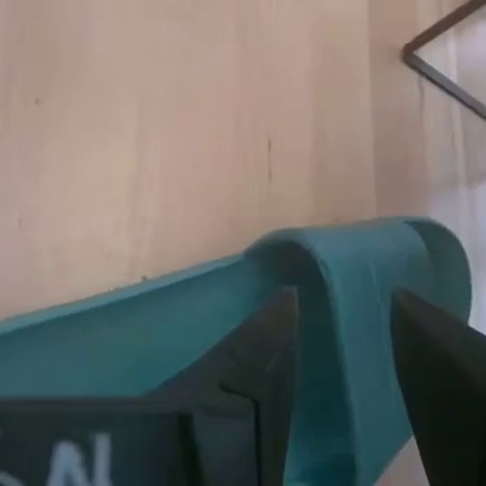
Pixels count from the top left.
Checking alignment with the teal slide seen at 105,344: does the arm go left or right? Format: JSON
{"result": "left"}

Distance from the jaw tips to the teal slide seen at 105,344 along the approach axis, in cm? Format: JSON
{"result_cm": 3}

